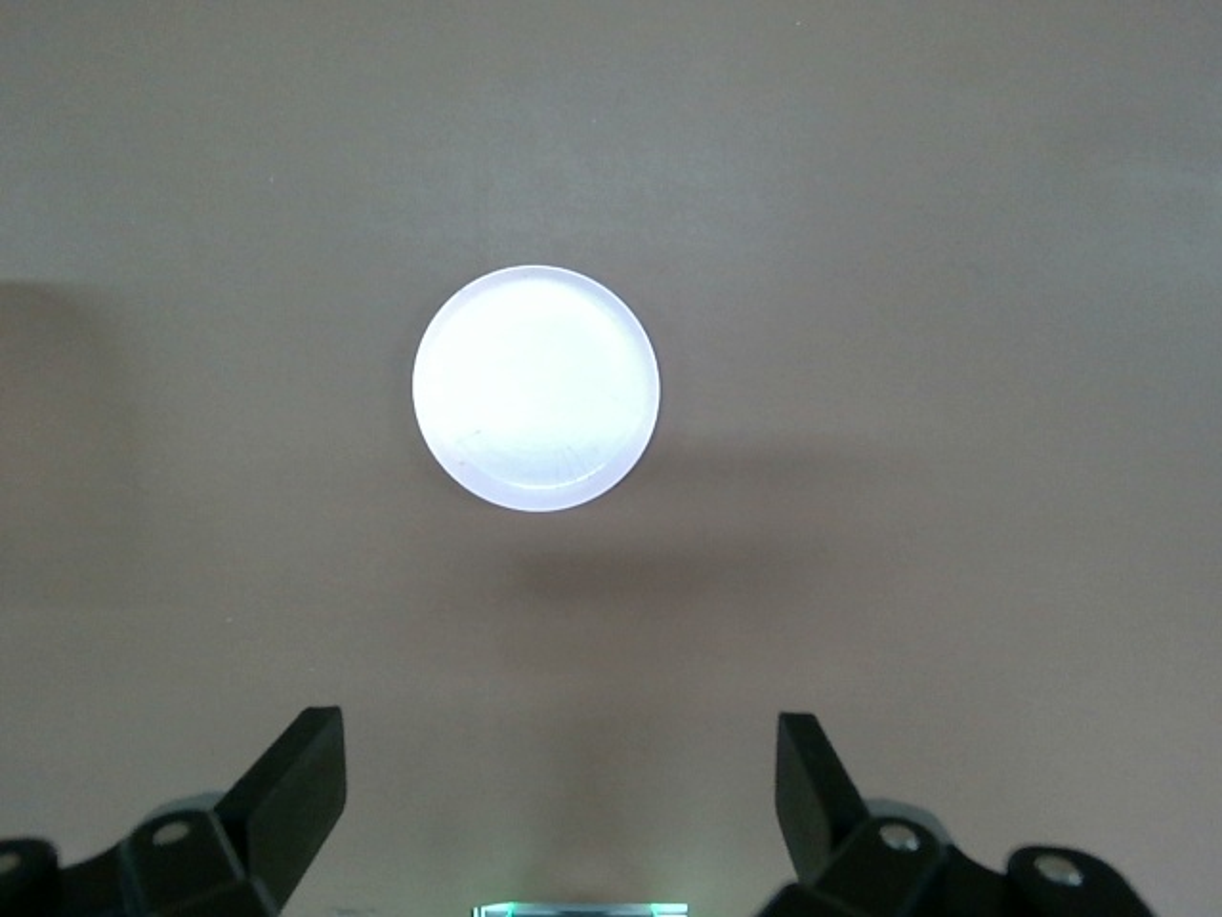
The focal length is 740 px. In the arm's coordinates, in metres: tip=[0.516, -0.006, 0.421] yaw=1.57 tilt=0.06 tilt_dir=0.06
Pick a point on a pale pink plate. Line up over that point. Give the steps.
Pale pink plate: at (537, 388)
Spot straight below the gripper: (594, 445)
Error right in the image: about -0.043 m
Error up in the image: about 0.044 m
Image right, in the arm's axes = (cos(yaw), sin(yaw)) = (cos(1.57), sin(1.57)) = (0.001, 1.000)
Image up, in the arm's axes = (-sin(yaw), cos(yaw)) = (-1.000, 0.001)
Move = error right * image right + error up * image up = -0.043 * (0.001, 1.000) + 0.044 * (-1.000, 0.001) = (-0.044, -0.043) m
Target = tip + move = (0.516, -0.006) + (-0.044, -0.043) = (0.472, -0.049) m
Length of the move = sqrt((-0.044)^2 + (-0.043)^2) = 0.062 m
Lined up before the move (within 0.02 m)? 0.062 >= 0.02, so no
